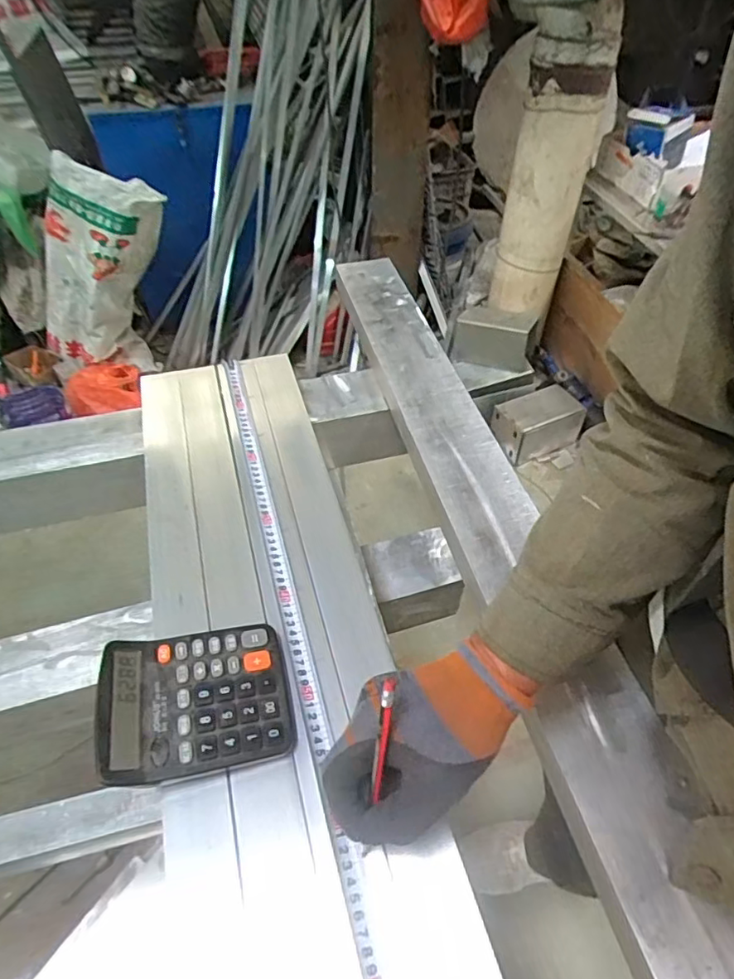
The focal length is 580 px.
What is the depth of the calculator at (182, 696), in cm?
46.8
